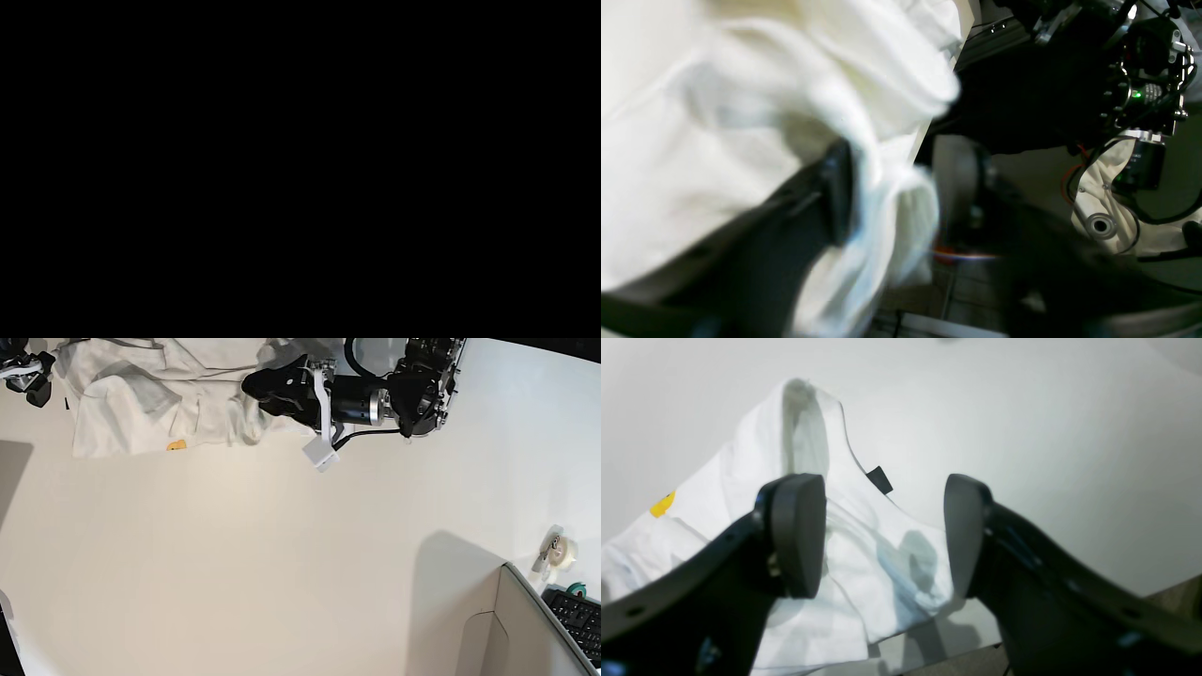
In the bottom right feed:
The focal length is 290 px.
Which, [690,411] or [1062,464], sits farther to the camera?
[690,411]

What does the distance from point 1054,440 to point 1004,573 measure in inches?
5.75

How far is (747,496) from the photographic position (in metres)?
0.23

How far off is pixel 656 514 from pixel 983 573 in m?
0.30

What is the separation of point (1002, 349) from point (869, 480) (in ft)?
0.43

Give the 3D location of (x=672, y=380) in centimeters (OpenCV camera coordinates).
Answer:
(-21.9, -12.1, 27.8)

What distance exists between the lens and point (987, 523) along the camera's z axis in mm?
80

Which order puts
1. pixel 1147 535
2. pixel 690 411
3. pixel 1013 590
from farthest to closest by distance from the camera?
pixel 690 411 > pixel 1147 535 > pixel 1013 590

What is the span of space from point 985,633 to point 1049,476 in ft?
0.36

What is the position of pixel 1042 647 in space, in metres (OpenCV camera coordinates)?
(0.032, 0.032, 0.065)

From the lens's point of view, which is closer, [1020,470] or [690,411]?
[1020,470]

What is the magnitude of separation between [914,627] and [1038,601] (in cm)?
14.5

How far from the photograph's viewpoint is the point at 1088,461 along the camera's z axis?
184 mm

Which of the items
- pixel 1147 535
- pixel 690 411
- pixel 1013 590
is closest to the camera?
pixel 1013 590

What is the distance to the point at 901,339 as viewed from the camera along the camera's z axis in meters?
0.22

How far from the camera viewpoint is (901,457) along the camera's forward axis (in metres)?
0.21

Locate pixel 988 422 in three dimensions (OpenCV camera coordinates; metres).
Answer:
(0.059, -0.057, 0.201)

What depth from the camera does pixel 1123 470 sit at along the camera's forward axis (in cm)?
17.9

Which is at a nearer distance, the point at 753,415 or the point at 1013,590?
the point at 1013,590

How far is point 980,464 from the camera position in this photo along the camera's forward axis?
0.652 ft

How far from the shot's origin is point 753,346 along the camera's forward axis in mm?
257

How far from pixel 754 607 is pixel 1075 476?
0.19 m

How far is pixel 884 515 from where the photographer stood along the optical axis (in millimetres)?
209
